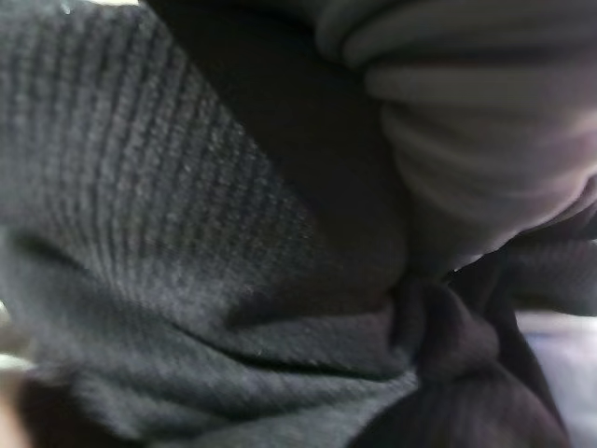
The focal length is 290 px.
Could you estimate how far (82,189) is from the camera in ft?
0.19

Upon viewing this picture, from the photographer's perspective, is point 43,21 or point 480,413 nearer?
point 43,21

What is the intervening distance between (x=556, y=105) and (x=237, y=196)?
55 millimetres

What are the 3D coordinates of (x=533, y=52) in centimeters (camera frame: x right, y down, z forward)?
(3.3, -2.7, 4.1)

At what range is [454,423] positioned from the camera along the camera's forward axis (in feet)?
0.21

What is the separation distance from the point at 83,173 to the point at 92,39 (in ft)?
0.08

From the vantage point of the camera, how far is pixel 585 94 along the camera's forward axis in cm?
4.4

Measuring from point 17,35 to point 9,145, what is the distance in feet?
0.07

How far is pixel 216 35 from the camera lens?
4.9 centimetres

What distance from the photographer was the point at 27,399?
0.252ft

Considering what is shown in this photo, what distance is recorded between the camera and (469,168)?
57 mm

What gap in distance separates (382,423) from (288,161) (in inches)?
2.39

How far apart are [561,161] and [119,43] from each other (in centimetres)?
7.8

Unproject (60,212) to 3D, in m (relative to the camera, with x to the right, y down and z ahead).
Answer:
(-0.056, -0.007, 0.066)

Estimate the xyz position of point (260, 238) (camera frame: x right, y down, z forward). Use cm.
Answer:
(-0.9, -0.1, 6.0)

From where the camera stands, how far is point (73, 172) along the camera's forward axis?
0.182ft

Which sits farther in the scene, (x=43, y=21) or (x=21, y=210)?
(x=21, y=210)

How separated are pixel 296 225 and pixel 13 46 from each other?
54mm

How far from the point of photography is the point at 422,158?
0.199ft

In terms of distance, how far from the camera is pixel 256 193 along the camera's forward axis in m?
0.06

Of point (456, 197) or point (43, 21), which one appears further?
point (456, 197)
